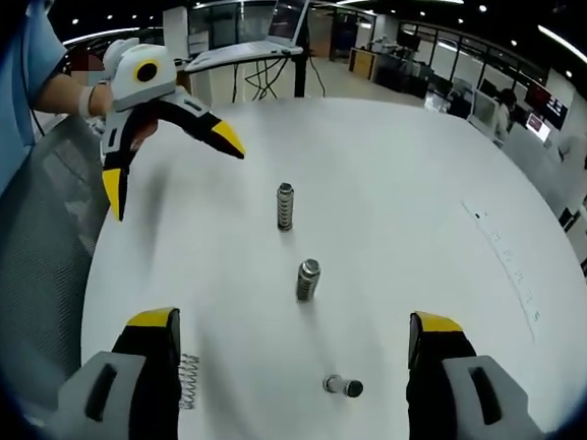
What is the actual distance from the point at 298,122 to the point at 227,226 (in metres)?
0.294

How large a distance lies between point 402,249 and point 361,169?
14.9 centimetres

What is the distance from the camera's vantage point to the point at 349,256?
0.712 feet

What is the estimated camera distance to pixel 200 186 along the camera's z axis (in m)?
0.277

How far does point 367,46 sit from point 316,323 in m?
5.799

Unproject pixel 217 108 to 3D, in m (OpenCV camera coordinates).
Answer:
(-0.196, -0.290, 0.480)

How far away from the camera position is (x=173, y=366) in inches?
2.52

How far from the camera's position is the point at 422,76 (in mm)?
3327

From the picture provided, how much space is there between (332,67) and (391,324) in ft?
18.651

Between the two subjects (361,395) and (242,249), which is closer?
(361,395)

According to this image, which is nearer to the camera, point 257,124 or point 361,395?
point 361,395

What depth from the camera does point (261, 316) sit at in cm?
17.3

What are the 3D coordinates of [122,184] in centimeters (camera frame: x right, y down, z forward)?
(-15.5, -3.3, 14.9)

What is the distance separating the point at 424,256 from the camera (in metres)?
0.218

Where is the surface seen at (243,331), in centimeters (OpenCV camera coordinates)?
(-4.2, 9.5, 16.2)

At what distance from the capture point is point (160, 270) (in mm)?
192

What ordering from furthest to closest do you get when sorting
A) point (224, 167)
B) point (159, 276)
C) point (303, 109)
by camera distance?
point (303, 109) → point (224, 167) → point (159, 276)

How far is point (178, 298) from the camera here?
17.6 cm

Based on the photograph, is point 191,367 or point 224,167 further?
point 224,167

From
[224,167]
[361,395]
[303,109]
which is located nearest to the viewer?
[361,395]

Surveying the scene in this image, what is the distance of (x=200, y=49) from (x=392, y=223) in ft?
20.324

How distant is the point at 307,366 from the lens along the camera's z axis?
0.478ft

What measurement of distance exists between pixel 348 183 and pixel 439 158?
0.270 metres
